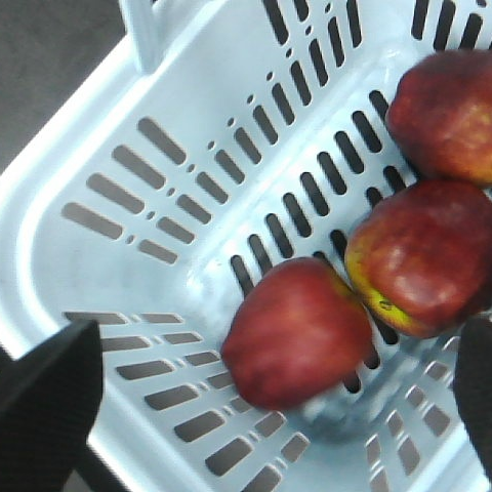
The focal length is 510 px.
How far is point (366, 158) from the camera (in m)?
0.333
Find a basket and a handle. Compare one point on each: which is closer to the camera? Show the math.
Basket: pixel (224, 149), depth ≈ 28.1 cm
Handle: pixel (145, 25), depth ≈ 19.0 cm
Comparison: 19.0 < 28.1
Closer to the camera: handle
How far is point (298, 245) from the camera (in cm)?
32.6
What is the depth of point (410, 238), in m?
0.249
